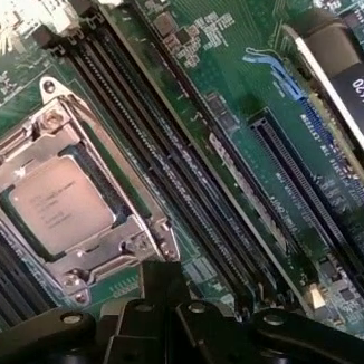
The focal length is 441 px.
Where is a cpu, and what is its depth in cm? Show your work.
Location: (63, 204)
Endpoints: (33, 170), (85, 237)
Span in the image = √((85 - 33)² + (237 - 170)²) = 85 px
Physical span ≈ 4.0 cm
Distance = focal length × physical span / span in the image = 441 × 4.0 / 85 = 20.8 cm
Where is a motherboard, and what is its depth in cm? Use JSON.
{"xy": [217, 78], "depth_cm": 17.6}
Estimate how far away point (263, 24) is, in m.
0.166
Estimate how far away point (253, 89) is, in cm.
17.4
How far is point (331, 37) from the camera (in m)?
0.099
